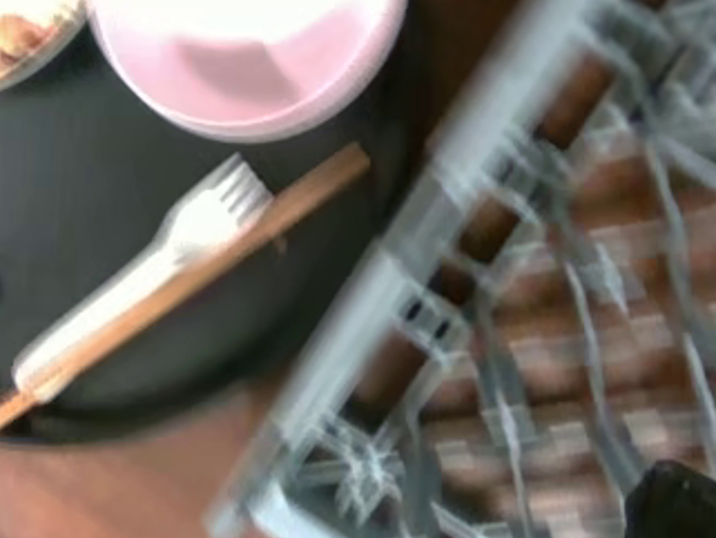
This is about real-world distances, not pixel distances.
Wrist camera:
Operator: Calculate the distance from pixel (132, 443) to pixel (371, 188).
Robot: approximately 17.0 centimetres
Operator: Compute the depth of pixel (371, 188) in camera coordinates.
Robot: approximately 31.1 centimetres
Operator: Distance from camera: which is greater, pixel (208, 110) or pixel (132, 443)?
Robot: pixel (132, 443)
Operator: Using depth, how far is pixel (134, 108) from pixel (697, 458)?
Robot: approximately 28.4 centimetres
